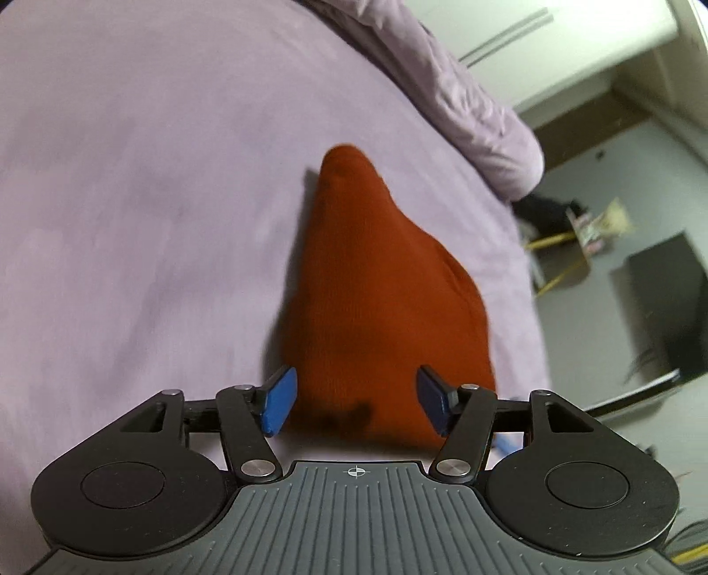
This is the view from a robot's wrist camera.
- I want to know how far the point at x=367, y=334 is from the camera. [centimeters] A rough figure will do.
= 18
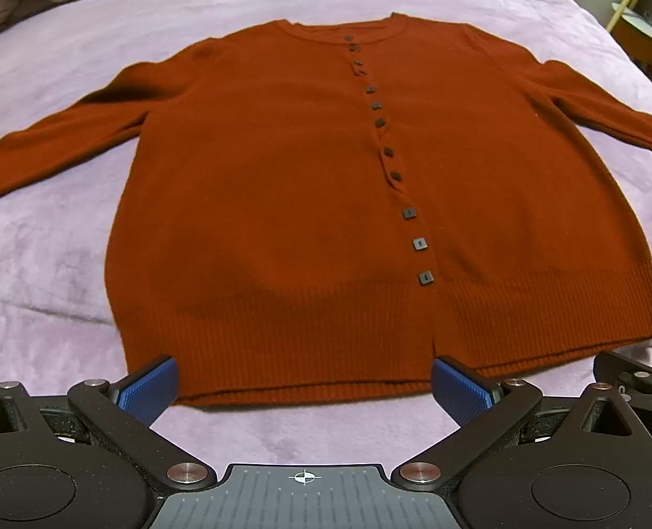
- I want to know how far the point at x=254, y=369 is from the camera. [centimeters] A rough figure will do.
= 25
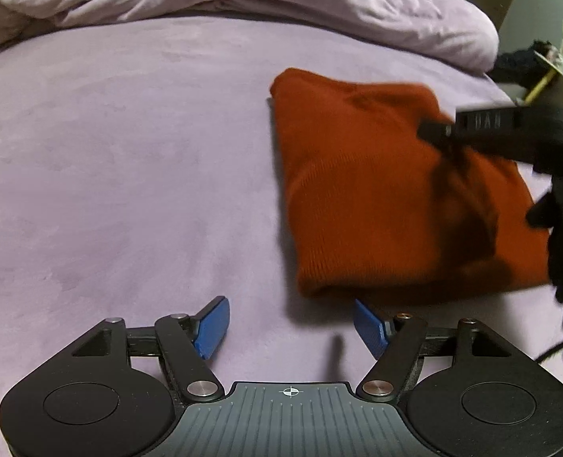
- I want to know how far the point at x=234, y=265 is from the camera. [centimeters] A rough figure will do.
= 19
